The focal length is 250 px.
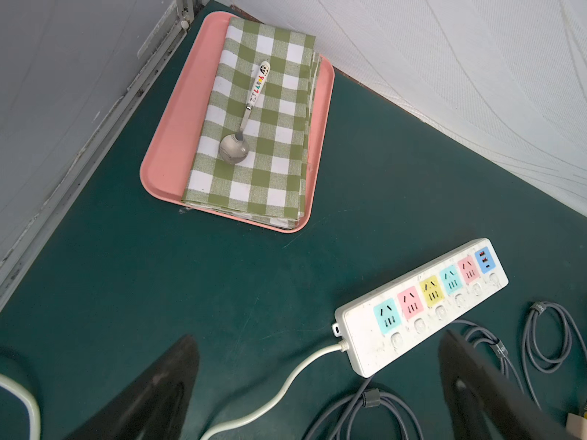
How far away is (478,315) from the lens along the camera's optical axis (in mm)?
395

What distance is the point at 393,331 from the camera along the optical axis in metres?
0.32

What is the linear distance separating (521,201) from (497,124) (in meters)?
0.17

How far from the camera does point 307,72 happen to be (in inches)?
16.11

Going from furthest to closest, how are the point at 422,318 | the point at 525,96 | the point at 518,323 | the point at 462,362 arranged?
the point at 518,323 > the point at 525,96 > the point at 422,318 > the point at 462,362

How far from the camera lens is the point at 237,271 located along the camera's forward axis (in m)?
0.32

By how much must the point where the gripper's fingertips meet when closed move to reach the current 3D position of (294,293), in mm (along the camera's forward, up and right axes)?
(234, -43, -5)

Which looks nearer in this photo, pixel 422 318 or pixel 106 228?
pixel 106 228

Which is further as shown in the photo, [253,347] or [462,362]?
[253,347]

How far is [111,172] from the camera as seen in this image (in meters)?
0.31

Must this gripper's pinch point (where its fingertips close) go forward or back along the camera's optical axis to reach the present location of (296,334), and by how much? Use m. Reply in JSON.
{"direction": "forward", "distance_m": 0.222}

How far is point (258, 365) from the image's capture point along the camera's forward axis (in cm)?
30.1

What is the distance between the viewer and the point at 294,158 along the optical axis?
36.8 centimetres

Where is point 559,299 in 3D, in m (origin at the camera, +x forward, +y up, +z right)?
(0.448, -0.144, 0.515)

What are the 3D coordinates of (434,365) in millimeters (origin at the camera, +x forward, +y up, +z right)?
(354, -199, 207)

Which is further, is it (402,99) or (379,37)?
(402,99)

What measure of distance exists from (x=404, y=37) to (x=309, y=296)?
40.1cm

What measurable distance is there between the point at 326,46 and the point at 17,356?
0.55 metres

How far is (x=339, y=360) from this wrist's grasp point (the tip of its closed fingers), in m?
0.27

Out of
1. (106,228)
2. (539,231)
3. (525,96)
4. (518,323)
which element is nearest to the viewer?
(106,228)

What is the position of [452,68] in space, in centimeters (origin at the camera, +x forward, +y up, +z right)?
(38.5, 23.5, 26.5)

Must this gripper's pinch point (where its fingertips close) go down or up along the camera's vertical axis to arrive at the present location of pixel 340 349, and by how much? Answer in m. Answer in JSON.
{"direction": "down", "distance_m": 0.104}

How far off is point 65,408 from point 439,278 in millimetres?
456

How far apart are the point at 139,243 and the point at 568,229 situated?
809 mm

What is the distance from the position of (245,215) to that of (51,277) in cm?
20.7

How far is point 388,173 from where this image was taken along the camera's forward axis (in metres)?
0.42

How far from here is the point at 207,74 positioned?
36.7cm
